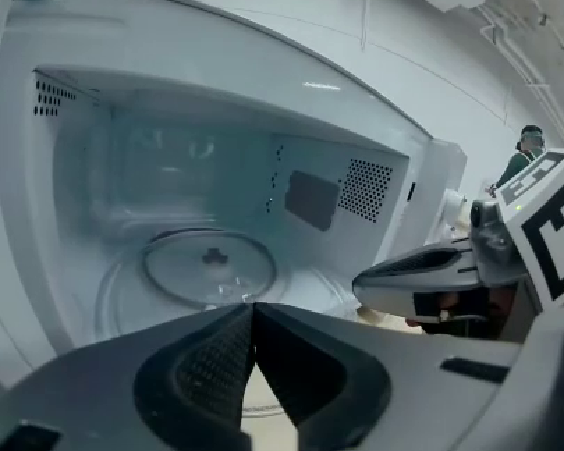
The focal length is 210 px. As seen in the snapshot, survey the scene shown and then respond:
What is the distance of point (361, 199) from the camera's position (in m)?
0.252

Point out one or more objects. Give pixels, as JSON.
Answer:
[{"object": "clear glass turntable plate", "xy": [210, 262]}]

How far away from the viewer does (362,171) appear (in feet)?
0.818

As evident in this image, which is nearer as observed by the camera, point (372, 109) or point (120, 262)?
point (372, 109)

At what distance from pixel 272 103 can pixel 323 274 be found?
0.248 metres

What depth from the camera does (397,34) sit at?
148.9cm

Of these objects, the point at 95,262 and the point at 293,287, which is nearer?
the point at 95,262

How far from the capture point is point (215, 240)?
31.5 cm

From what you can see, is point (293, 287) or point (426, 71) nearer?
point (293, 287)

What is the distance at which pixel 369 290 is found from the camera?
0.561ft

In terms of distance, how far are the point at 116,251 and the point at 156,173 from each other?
14.3 cm

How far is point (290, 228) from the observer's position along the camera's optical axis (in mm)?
357

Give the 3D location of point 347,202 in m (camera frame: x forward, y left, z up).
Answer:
(0.268, -0.084, 0.028)

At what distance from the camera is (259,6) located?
1.227 metres

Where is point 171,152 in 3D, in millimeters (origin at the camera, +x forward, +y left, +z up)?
(290, 173, 115)

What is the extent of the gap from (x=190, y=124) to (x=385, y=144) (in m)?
0.275

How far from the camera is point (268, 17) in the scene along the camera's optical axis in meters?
1.285

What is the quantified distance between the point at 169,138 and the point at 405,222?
1.159 feet
